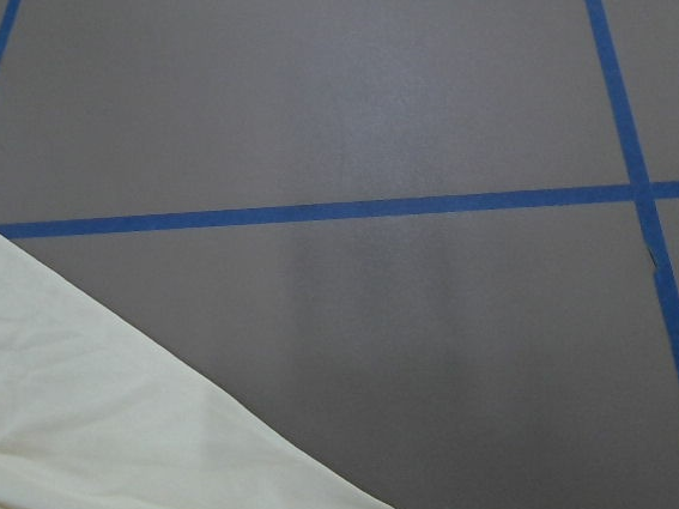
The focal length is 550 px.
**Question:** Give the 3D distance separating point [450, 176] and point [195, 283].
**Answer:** 151 millimetres

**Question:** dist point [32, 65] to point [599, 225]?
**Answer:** 372 millimetres

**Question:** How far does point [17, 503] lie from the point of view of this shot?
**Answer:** 257 millimetres

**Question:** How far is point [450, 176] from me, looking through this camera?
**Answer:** 308 millimetres

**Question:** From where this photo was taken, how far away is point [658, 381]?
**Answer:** 255 millimetres

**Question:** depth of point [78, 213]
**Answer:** 324 millimetres

